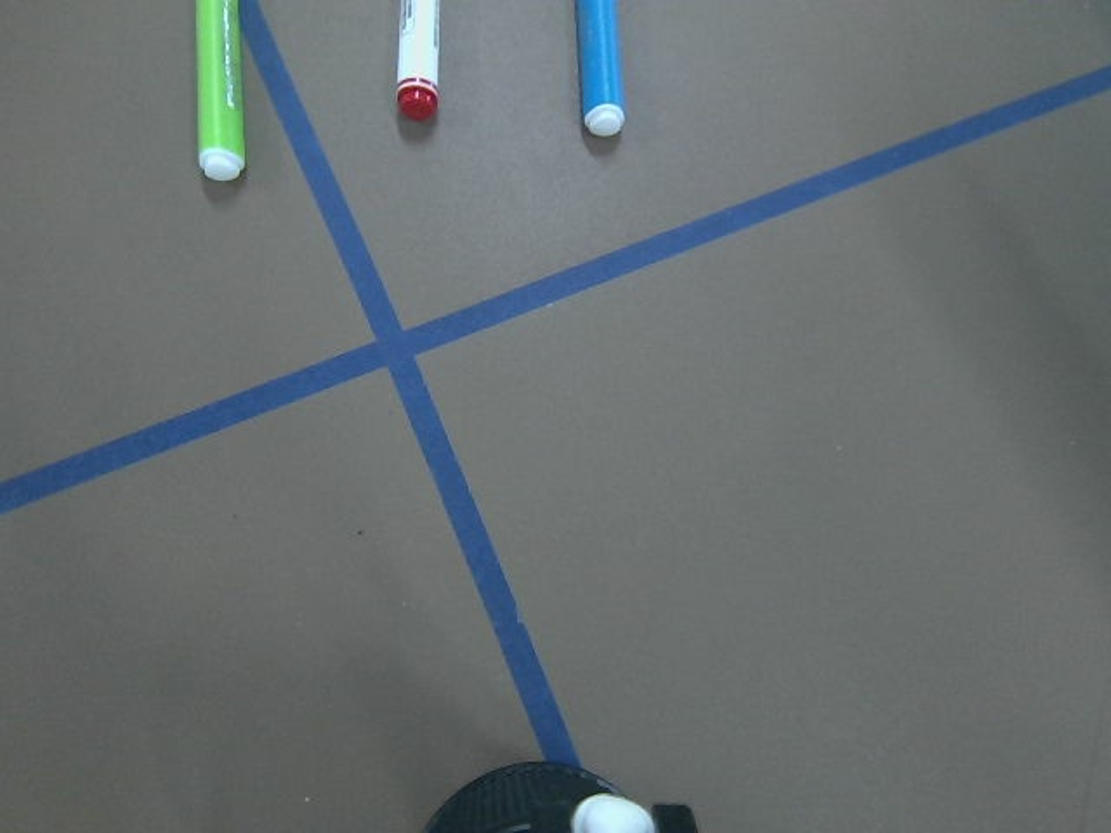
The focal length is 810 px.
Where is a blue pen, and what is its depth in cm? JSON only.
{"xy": [599, 42], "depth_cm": 31.4}
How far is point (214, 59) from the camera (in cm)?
29.9
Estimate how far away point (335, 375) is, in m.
0.284
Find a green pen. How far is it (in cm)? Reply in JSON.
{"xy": [221, 143], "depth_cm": 28.9}
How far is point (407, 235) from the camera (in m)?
0.299
